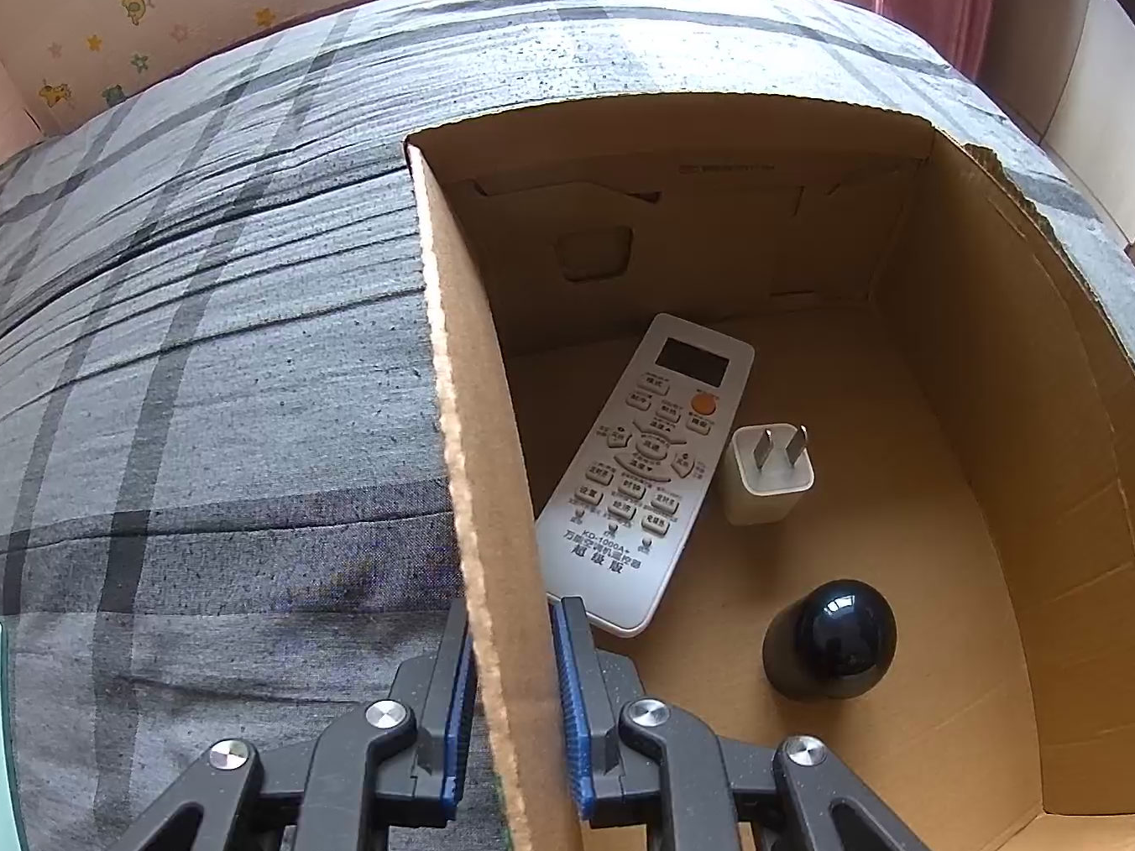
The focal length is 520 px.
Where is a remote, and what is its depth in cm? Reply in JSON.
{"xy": [614, 529], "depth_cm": 16.2}
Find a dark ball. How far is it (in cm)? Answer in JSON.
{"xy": [834, 642], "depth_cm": 12.3}
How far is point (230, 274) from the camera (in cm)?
28.0
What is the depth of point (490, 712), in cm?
6.3
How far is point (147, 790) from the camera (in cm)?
15.3
